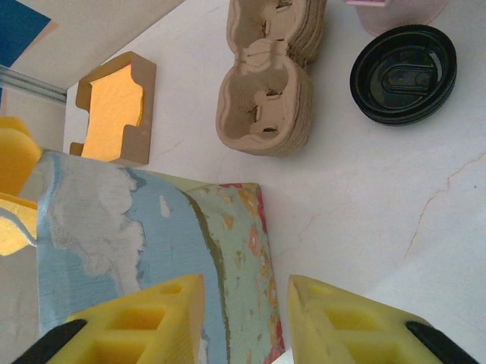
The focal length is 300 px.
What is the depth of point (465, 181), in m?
0.271
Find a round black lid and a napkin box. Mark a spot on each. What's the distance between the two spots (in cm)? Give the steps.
Round black lid: at (404, 74), depth ≈ 29.1 cm
Napkin box: at (114, 106), depth ≈ 61.5 cm
Difference across the image ≈ 42.5 cm
Depth difference = 61.5 − 29.1 = 32.4 cm
Straight-line distance = √(difference across the image² + depth difference²) = √(42.5² + 32.4²) = 53.4 cm
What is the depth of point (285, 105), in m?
0.305
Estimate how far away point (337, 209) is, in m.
0.338
